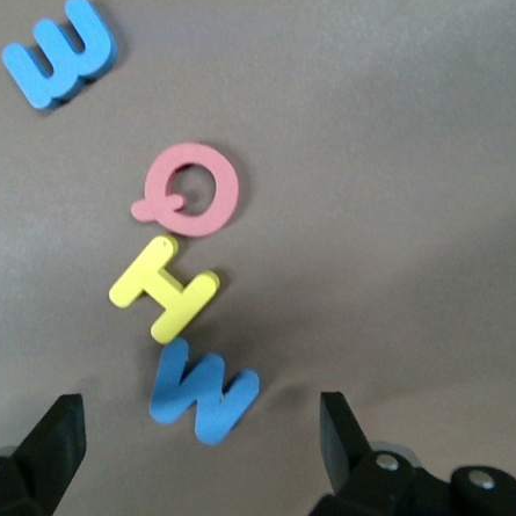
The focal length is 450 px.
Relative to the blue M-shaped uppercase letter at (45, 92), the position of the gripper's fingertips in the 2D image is lower.
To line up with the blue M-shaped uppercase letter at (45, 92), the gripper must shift left.
